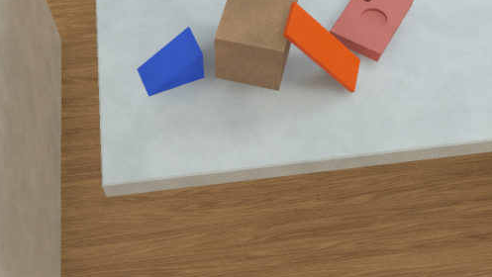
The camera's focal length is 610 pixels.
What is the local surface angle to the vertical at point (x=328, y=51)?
49 deg
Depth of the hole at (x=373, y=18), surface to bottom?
0.4 centimeters
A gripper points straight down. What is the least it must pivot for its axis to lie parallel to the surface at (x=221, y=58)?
0 deg
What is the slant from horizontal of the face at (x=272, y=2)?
0 deg
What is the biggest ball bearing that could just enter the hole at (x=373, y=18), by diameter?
3.1 centimeters
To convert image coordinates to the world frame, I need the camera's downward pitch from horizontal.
60 deg
